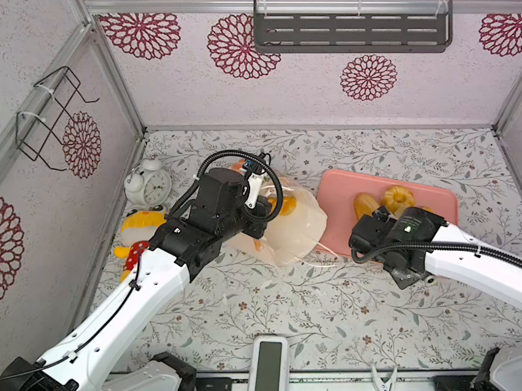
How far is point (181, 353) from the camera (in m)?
0.814
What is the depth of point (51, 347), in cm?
42.1
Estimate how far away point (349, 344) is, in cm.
82.7
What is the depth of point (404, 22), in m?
0.955
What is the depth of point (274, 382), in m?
0.737
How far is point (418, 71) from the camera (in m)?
1.136
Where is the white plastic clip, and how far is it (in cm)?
(385, 389), 75.3 cm
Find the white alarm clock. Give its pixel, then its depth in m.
(150, 186), 0.999 m
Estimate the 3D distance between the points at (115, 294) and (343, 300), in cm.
54.9
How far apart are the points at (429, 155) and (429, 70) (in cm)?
25.6
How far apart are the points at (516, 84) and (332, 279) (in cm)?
80.2
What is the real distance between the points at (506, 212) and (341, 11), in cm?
69.4
